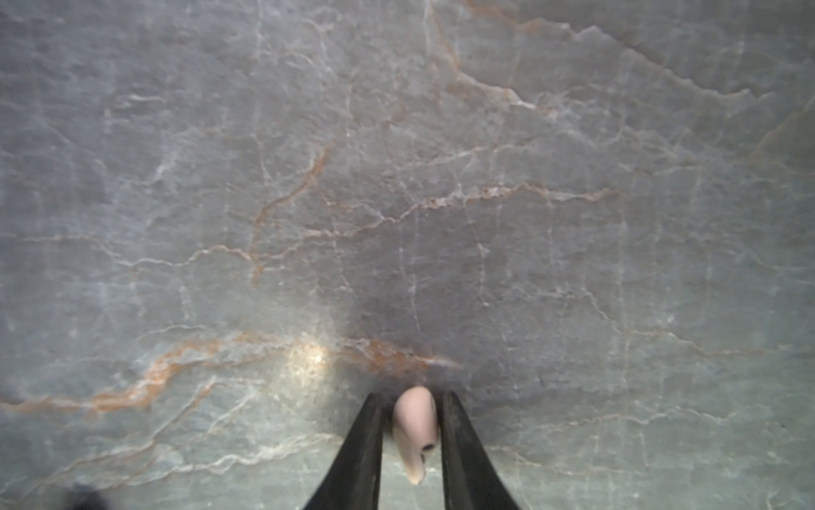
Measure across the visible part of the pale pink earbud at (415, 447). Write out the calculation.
Actual span ≈ 3.2 cm
Opposite edges: (415, 386), (415, 484)
Span in pixels = 484 − 386 = 98 px
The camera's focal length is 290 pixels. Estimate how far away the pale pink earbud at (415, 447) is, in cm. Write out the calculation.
Distance from the camera = focal length × actual span ÷ span in pixels = 290 × 3.2 ÷ 98 = 9.5 cm
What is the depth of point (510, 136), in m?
0.085
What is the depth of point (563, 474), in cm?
10.1
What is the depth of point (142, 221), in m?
0.087
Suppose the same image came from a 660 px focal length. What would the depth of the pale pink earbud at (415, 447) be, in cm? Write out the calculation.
Distance from the camera = focal length × actual span ÷ span in pixels = 660 × 3.2 ÷ 98 = 21.6 cm
